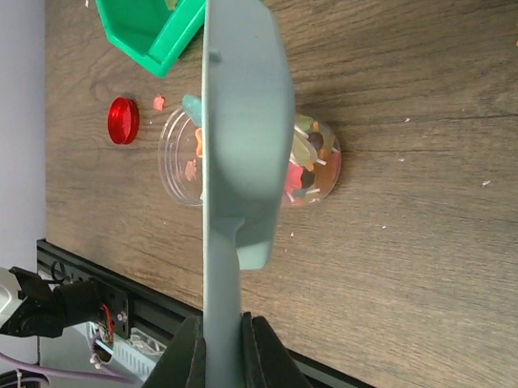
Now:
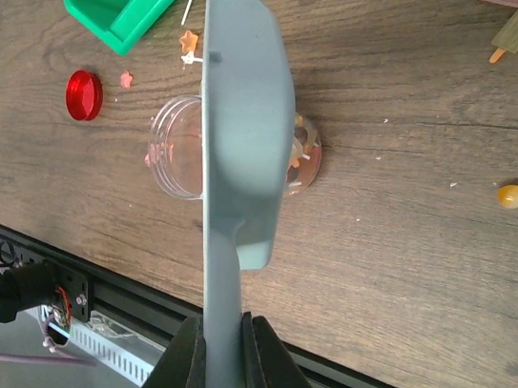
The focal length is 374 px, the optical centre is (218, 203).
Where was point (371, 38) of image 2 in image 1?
[387, 37]
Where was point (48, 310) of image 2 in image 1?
[95, 327]
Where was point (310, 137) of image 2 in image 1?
[327, 142]
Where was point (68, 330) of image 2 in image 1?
[111, 347]
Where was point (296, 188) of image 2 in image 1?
[315, 195]
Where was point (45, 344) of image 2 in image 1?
[92, 361]
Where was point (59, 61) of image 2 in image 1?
[103, 91]
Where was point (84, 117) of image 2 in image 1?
[123, 141]
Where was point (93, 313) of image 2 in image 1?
[133, 330]
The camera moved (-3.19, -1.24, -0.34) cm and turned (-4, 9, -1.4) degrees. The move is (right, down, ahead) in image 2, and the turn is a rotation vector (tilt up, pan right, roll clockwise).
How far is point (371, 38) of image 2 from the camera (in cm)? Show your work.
Same point in image 1: (387, 37)
Lens distortion: small
Without the rotation = (387, 37) rotated by (4, -9, 1.4) degrees = (329, 19)
Parallax in x = 329 − 371 = -42 px
Pixels from centre = 329 − 218 = 111 px
Depth = (focal length × move right − pixels from centre × move ahead) / parallax = (374 × (-3.19) − 111 × (-0.34)) / (-42) = (-1193.06 − (-37.74)) / (-42) = -1155.32 / (-42) = 27.5 cm
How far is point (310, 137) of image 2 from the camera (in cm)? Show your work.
Same point in image 1: (327, 142)
Lens distortion: small
Without the rotation = (327, 142) rotated by (4, -9, 1.4) degrees = (268, 119)
Parallax in x = 268 − 310 = -42 px
Pixels from centre = 268 − 218 = 50 px
Depth = (focal length × move right − pixels from centre × move ahead) / parallax = (374 × (-3.19) − 50 × (-0.34)) / (-42) = (-1193.06 − (-17)) / (-42) = -1176.06 / (-42) = 28.0 cm
